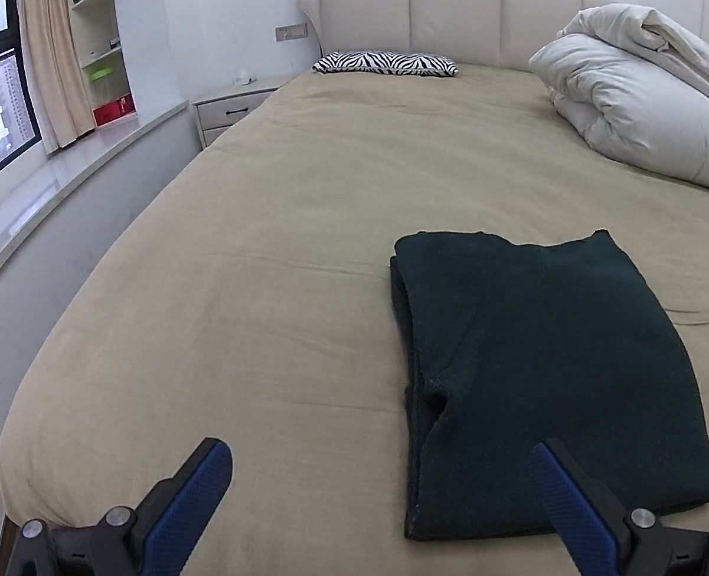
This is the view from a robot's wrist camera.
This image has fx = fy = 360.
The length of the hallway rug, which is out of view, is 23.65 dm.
Question: From the camera's viewpoint, is the dark green garment near (543, 379) closer in than the spot at pixel (256, 62)? Return JSON.
Answer: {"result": true}

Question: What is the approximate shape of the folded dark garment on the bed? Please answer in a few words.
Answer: Roughly rectangular

Question: Distance between the spot at pixel (451, 153) and the dark green garment near (543, 379) please
Give it in mm. Return JSON.
Answer: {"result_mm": 429}

Question: Can you see whether the spot at pixel (414, 557) or the spot at pixel (502, 396) is farther from the camera? Return JSON.
Answer: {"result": "spot at pixel (502, 396)"}

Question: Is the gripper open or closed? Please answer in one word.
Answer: Open

Question: Tell me which of the beige bed sheet near (272, 291) and the zebra-print pillow near (387, 63) sits nearer to the lens. Return JSON.
Answer: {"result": "beige bed sheet"}

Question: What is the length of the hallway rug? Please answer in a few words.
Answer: 23.65 dm

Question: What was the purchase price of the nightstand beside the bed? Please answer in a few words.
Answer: Cannot be determined from the photo.

